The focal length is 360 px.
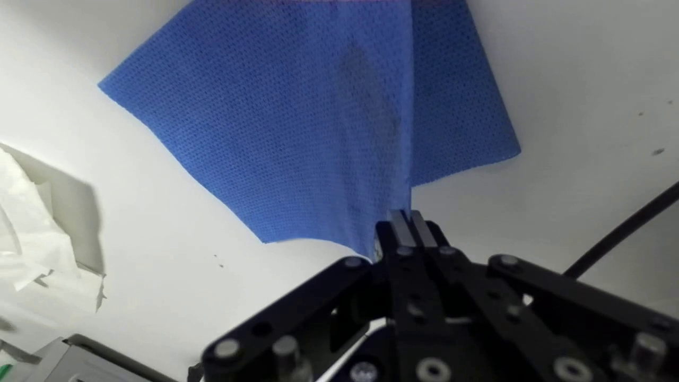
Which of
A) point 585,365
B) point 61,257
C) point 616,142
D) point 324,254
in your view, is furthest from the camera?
point 61,257

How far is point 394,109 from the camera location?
21.7cm

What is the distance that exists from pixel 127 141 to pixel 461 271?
30.7cm

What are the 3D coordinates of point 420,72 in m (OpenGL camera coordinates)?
(0.054, 0.073, -0.227)

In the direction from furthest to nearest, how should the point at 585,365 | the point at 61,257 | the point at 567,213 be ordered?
the point at 61,257, the point at 567,213, the point at 585,365

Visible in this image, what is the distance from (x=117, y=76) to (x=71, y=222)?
242mm

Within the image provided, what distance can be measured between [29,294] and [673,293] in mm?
818

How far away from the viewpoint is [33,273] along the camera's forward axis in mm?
487

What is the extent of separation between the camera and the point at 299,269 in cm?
39.6

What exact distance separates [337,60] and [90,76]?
19.5 centimetres

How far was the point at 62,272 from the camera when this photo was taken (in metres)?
0.471

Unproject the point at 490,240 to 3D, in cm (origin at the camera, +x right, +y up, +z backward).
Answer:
(13.6, -4.3, -31.5)

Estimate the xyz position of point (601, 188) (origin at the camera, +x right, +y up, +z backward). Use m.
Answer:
(0.192, 0.001, -0.262)

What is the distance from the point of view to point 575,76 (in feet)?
0.703

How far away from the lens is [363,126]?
237 millimetres

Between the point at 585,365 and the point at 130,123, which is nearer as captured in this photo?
the point at 585,365

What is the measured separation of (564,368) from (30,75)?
37.9 centimetres

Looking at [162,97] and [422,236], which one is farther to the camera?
[162,97]

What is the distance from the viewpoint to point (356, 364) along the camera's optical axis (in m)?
0.078

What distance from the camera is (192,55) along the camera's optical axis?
24.3 centimetres

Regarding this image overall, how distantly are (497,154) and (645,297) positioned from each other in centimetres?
22.5

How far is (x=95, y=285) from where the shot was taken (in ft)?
1.647

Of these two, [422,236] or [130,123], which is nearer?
[422,236]
